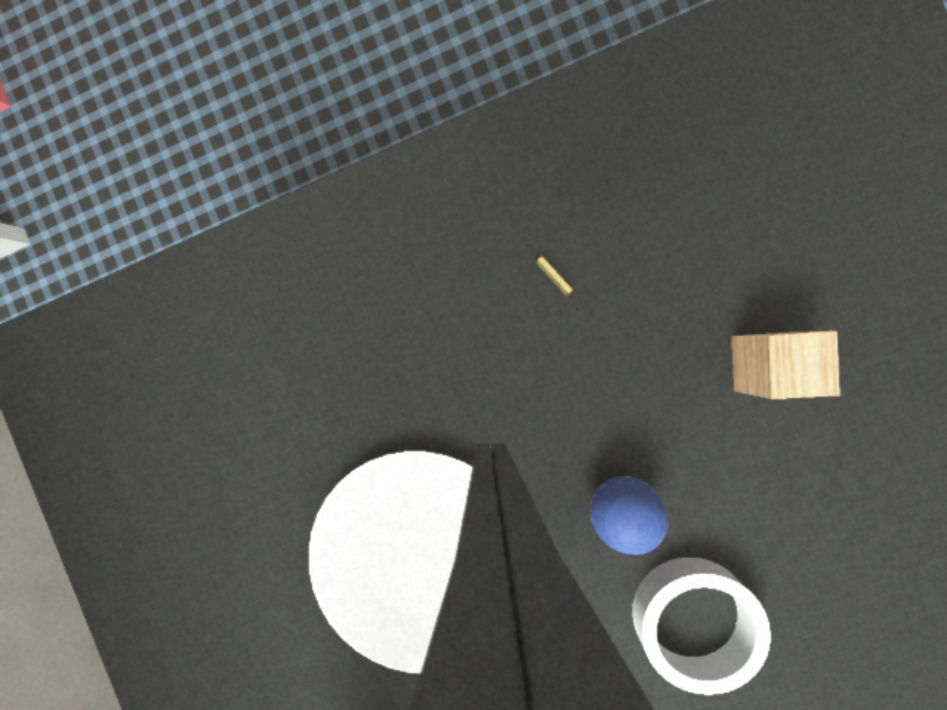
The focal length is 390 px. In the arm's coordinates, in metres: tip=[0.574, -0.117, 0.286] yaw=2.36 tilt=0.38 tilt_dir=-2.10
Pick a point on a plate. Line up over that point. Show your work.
Plate: pixel (389, 553)
Going straight down, the gripper lands at: (497, 390)
Gap right in the picture ~ -0.097 m
Gap up in the picture ~ -0.145 m
Picture right, in the arm's axes = (cos(yaw), sin(yaw)) = (cos(2.36), sin(2.36)) = (-0.710, 0.704)
Picture up, in the arm's axes = (-sin(yaw), cos(yaw)) = (-0.704, -0.710)
Move = gap right * picture right + gap up * picture up = -0.097 * (-0.710, 0.704) + (-0.145) * (-0.704, -0.710) = (0.171, 0.035) m
Target = tip + move = (0.574, -0.117) + (0.171, 0.035) = (0.745, -0.082) m
Distance to move = sqrt(0.171**2 + 0.035**2) = 0.175 m
Lined up before the move (within 0.02 m)? 0.175 >= 0.02, so no
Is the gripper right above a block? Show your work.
Block: pixel (786, 364)
Going straight down, the gripper lands at: (497, 390)
Gap right in the picture ~ 0.207 m
Gap up in the picture ~ 0.022 m
Picture right, in the arm's axes = (cos(yaw), sin(yaw)) = (cos(2.36), sin(2.36)) = (-0.710, 0.704)
Picture up, in the arm's axes = (-sin(yaw), cos(yaw)) = (-0.704, -0.710)
Move = gap right * picture right + gap up * picture up = 0.207 * (-0.710, 0.704) + 0.022 * (-0.704, -0.710) = (-0.162, 0.130) m
Target = tip + move = (0.574, -0.117) + (-0.162, 0.130) = (0.412, 0.013) m
Distance to move = sqrt((-0.162)**2 + 0.130**2) = 0.208 m
Lined up (within 0.02 m)? 0.208 >= 0.02, so no
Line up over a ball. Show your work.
Ball: pixel (629, 515)
Going straight down, the gripper lands at: (497, 390)
Gap right in the picture ~ 0.094 m
Gap up in the picture ~ -0.085 m
Picture right, in the arm's axes = (cos(yaw), sin(yaw)) = (cos(2.36), sin(2.36)) = (-0.710, 0.704)
Picture up, in the arm's axes = (-sin(yaw), cos(yaw)) = (-0.704, -0.710)
Move = gap right * picture right + gap up * picture up = 0.094 * (-0.710, 0.704) + (-0.085) * (-0.704, -0.710) = (-0.007, 0.127) m
Target = tip + move = (0.574, -0.117) + (-0.007, 0.127) = (0.567, 0.010) m
Distance to move = sqrt((-0.007)**2 + 0.127**2) = 0.127 m
Lined up before the move (within 0.02 m)? 0.127 >= 0.02, so no
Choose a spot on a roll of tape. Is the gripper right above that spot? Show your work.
Roll of tape: pixel (718, 663)
Going straight down, the gripper lands at: (497, 390)
Gap right in the picture ~ 0.178 m
Gap up in the picture ~ -0.226 m
Picture right, in the arm's axes = (cos(yaw), sin(yaw)) = (cos(2.36), sin(2.36)) = (-0.710, 0.704)
Picture up, in the arm's axes = (-sin(yaw), cos(yaw)) = (-0.704, -0.710)
Move = gap right * picture right + gap up * picture up = 0.178 * (-0.710, 0.704) + (-0.226) * (-0.704, -0.710) = (0.033, 0.286) m
Target = tip + move = (0.574, -0.117) + (0.033, 0.286) = (0.607, 0.169) m
Distance to move = sqrt(0.033**2 + 0.286**2) = 0.288 m
Lined up (within 0.02 m)? 0.288 >= 0.02, so no
